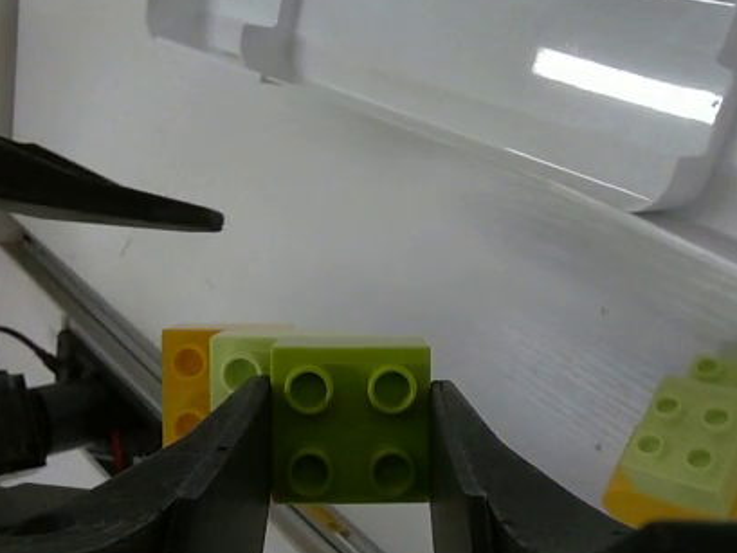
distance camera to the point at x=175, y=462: 95mm.
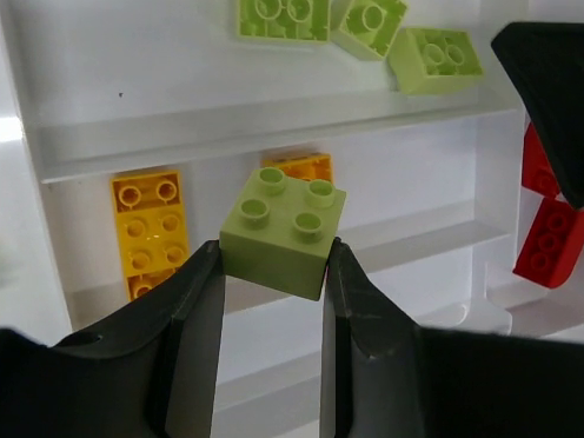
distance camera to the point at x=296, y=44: 240mm.
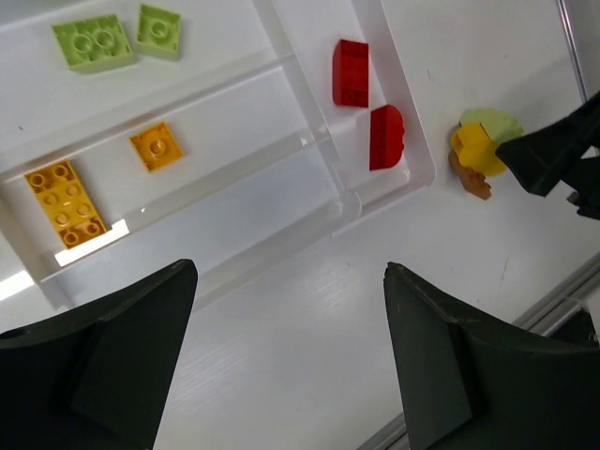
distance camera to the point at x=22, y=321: 290mm.
